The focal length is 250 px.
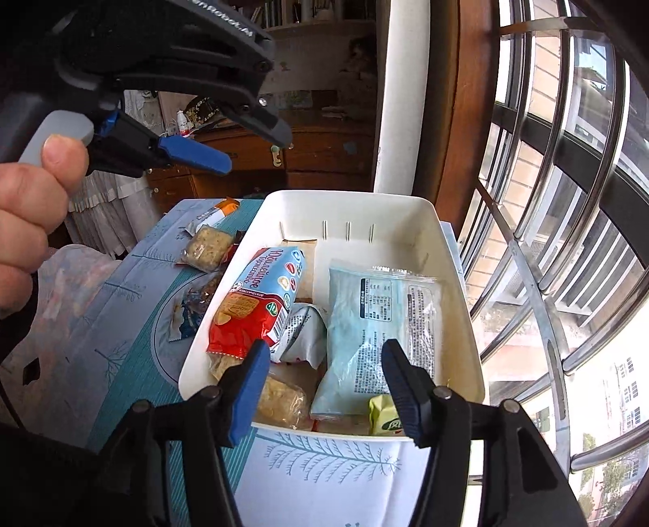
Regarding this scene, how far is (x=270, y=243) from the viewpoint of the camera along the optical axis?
14.19 inches

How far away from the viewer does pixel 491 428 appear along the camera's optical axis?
6.1 cm

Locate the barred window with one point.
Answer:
[568, 243]

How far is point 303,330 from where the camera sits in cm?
24.1

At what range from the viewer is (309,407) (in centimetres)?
19.1

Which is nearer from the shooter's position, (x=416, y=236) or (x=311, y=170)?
(x=416, y=236)

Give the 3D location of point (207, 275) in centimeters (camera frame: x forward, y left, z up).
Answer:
(37.1, 19.1, 0.7)

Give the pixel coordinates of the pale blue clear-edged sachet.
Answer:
(365, 337)

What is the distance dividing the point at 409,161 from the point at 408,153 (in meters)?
0.028

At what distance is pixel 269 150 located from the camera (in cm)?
84.2

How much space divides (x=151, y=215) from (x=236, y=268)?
4.590ft

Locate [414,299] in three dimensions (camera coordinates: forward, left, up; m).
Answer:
(0.233, -0.088, -0.020)

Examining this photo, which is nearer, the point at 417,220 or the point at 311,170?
the point at 417,220

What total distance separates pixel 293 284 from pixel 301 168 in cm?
74.2

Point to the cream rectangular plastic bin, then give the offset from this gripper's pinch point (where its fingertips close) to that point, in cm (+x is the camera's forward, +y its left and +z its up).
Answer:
(454, 284), offset (10.8, -13.5, 3.1)

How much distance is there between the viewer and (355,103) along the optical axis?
0.962 m

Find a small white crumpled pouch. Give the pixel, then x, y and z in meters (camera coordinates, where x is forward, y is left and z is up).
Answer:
(304, 337), at (0.234, 0.020, -0.056)

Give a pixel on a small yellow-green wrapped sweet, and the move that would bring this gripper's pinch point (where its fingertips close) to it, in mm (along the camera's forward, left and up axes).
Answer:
[383, 416], offset (18, -39, -56)

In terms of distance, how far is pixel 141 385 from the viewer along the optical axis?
23.9cm

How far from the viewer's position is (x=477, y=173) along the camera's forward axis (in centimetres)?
47.1

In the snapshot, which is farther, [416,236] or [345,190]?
[345,190]

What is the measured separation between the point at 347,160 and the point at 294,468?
0.887 metres

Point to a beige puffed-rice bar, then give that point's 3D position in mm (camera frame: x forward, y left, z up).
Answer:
(280, 399), at (184, 37, -99)
